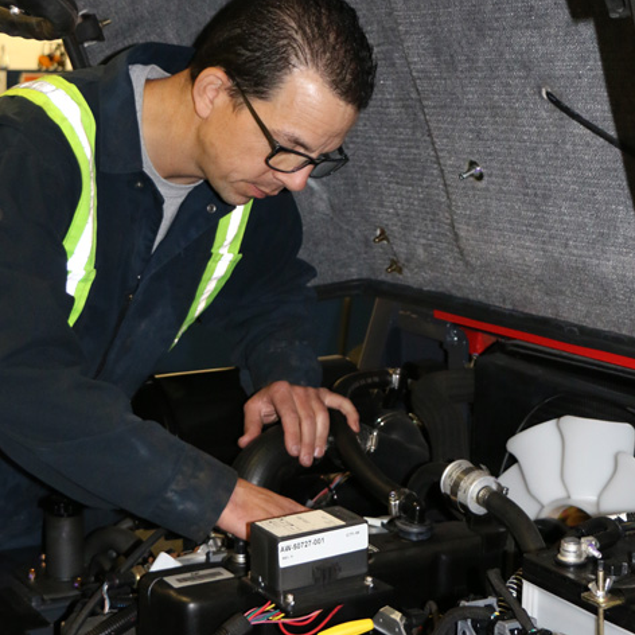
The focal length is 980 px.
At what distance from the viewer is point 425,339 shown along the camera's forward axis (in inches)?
69.0

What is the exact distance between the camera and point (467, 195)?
1.46 m

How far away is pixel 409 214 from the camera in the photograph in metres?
1.63

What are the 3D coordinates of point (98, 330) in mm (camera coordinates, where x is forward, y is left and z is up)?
(1505, 339, -20)

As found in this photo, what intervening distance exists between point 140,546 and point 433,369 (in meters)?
0.62

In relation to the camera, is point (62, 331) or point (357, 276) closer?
point (62, 331)

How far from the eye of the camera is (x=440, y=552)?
3.72 ft

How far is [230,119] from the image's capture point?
4.67 feet

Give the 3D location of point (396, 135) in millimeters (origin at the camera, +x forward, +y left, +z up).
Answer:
(1530, -124, 287)

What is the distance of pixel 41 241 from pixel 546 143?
66 cm

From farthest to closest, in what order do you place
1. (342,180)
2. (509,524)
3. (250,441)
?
(342,180)
(250,441)
(509,524)

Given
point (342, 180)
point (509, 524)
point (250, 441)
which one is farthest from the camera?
point (342, 180)

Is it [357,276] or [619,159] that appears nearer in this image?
[619,159]

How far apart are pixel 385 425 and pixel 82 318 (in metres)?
0.49

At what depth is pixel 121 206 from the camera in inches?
57.9

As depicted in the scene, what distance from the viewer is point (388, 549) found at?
1116mm

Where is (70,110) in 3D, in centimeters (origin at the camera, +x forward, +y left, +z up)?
(140, 36, 30)

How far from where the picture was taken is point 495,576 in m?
0.97

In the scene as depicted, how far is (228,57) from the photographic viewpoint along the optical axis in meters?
1.41

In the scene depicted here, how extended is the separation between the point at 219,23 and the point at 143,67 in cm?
15

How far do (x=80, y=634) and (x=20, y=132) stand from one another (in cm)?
66

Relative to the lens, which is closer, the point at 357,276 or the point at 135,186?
the point at 135,186

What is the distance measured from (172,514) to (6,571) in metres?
0.51
